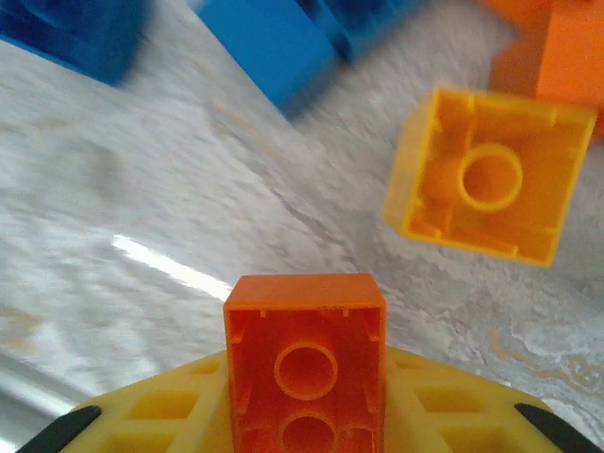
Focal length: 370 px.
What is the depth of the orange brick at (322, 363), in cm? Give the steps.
Physical size ≈ 3.1 cm
Edge pixels: (228, 363), (383, 363)
Size in pixels = 383 - 228 = 155 px
Distance = focal length · physical size / size in pixels = 370 · 3.1 / 155 = 7.4 cm
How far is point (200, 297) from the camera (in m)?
0.128
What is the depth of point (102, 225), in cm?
12.8
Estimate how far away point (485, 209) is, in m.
0.077
